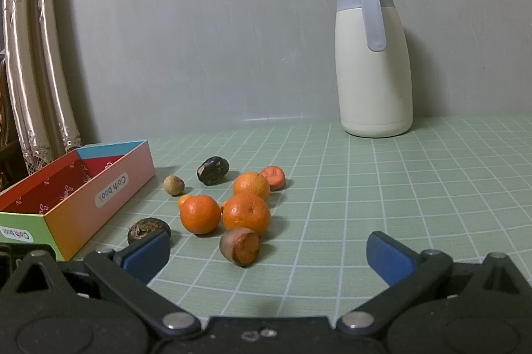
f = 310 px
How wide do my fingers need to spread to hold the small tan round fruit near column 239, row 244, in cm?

Approx. 3.2 centimeters.

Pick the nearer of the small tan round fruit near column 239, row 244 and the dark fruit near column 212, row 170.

The small tan round fruit.

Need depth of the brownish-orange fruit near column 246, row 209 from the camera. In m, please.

Approx. 0.260 meters.

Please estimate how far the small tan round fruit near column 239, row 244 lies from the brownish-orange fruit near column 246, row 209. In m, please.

Approx. 0.040 meters.

